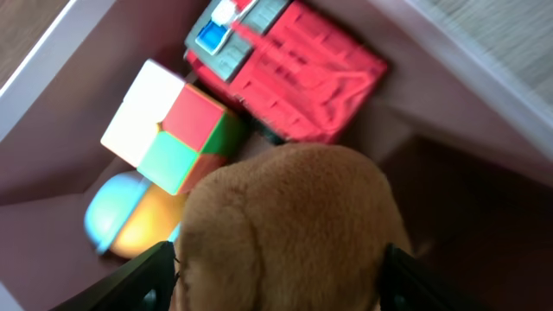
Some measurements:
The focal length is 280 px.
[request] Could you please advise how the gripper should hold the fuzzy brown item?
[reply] Close the gripper gently around its soft body and lift it slowly, without squeezing too hard.
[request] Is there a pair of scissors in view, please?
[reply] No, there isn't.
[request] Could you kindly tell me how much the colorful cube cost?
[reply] I can't tell its price from the photo.
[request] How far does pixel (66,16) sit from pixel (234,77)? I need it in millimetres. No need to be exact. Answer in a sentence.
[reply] They're about 70 millimeters apart.
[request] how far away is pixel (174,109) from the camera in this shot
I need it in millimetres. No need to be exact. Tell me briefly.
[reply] Approximately 140 millimeters.
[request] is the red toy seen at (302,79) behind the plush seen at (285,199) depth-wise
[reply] Yes.
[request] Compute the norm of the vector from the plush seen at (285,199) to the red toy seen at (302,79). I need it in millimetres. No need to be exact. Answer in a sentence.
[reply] I'd say 51 millimeters.
